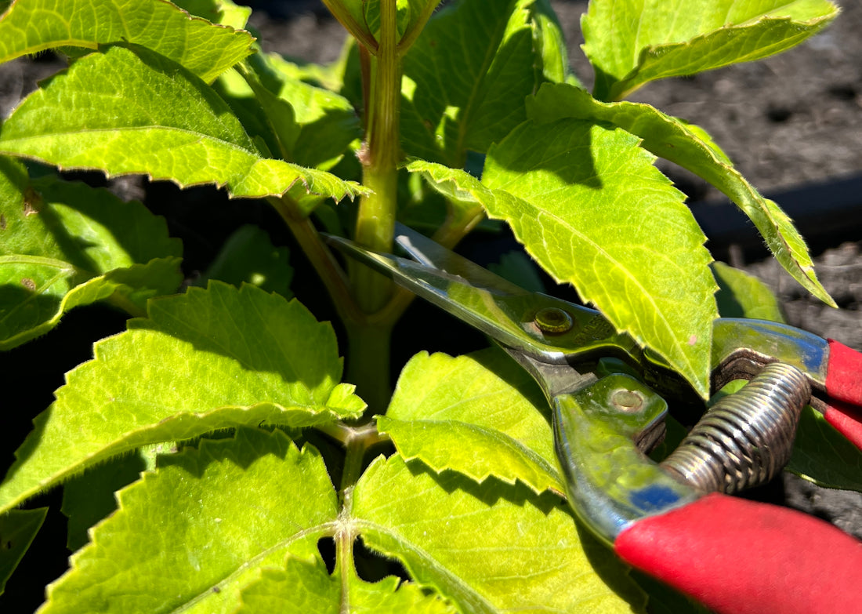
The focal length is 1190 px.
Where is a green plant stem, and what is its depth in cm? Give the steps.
Pixel: (371, 362)
Opposite edges: (368, 323), (374, 413)
Apparent size = √((374 − 368)² + (413 − 323)²) = 90 px
True size ≈ 2.4 cm
Distance from the camera = focal length × true size ÷ apparent size = 1190 × 2.4 ÷ 90 = 31.7 cm
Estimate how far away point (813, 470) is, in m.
0.282
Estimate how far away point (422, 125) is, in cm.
32.5
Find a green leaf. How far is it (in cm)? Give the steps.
Pixel: (692, 159)
Opposite edges: (550, 85), (832, 302)
Apparent size = √((832 − 550)² + (302 − 85)²) = 356 px
True size ≈ 7.9 cm
Distance from the camera = focal length × true size ÷ apparent size = 1190 × 7.9 ÷ 356 = 26.4 cm
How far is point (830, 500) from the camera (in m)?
0.333
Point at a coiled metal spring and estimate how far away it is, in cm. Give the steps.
Pixel: (744, 433)
Opposite edges: (689, 483), (804, 378)
Apparent size = √((804 − 689)² + (483 − 378)²) = 156 px
True size ≈ 3.1 cm
Distance from the camera = focal length × true size ÷ apparent size = 1190 × 3.1 ÷ 156 = 23.6 cm
